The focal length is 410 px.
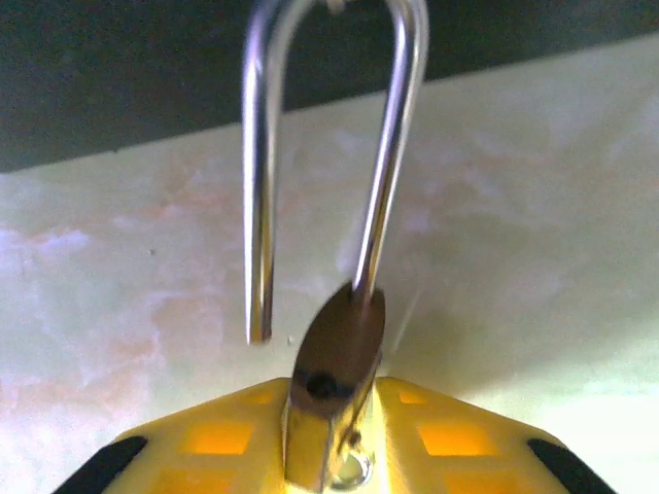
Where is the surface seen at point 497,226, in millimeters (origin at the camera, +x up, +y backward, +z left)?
(4, -88, -37)

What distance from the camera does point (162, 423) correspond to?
2.72 inches

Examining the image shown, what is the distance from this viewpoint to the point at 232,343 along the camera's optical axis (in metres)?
0.103

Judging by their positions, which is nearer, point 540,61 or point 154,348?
point 540,61

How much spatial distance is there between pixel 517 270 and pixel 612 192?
0.024m

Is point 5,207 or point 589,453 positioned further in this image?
point 5,207

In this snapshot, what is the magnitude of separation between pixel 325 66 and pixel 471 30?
0.109 feet

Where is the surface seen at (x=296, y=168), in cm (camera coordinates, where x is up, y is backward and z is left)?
(1.9, -9.8, 0.8)

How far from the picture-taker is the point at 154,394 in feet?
0.355

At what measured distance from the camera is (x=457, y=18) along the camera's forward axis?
8.9 centimetres

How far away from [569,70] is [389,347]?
7.1 centimetres

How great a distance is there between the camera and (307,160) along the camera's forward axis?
97 millimetres

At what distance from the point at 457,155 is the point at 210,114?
61mm

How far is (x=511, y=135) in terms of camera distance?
87 mm

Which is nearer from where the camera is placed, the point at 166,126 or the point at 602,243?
the point at 602,243

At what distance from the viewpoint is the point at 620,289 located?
3.26 inches

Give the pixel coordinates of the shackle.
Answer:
(396, 155)

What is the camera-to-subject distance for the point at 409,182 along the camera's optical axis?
9.2 centimetres

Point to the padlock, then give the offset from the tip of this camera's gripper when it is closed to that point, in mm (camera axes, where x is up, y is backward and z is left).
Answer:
(335,376), offset (6, 20, 0)
